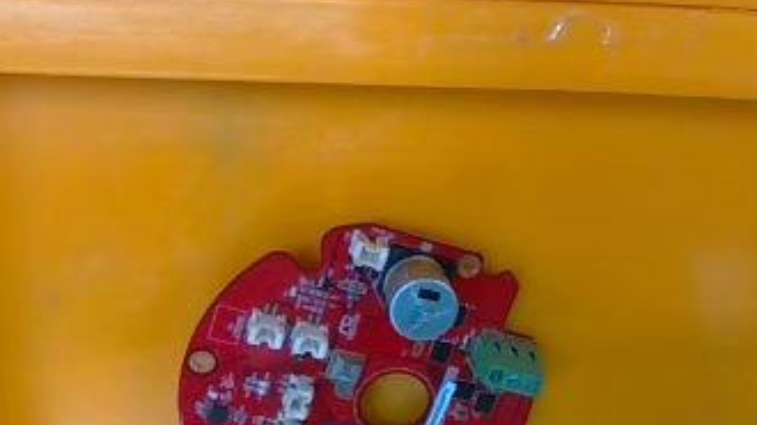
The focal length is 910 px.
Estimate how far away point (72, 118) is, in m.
0.21
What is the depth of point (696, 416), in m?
0.25
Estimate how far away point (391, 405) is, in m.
0.24
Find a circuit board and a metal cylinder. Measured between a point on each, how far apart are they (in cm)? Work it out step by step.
Circuit board: at (281, 382), depth ≈ 22.7 cm
Metal cylinder: at (418, 299), depth ≈ 20.8 cm
Offset in the image plane ≈ 4.2 cm
Depth offset = 22.7 - 20.8 = 1.9 cm
Distance = sqrt(offset in the image plane^2 + depth offset^2) = sqrt(4.2^2 + 1.9^2) = 4.6 cm
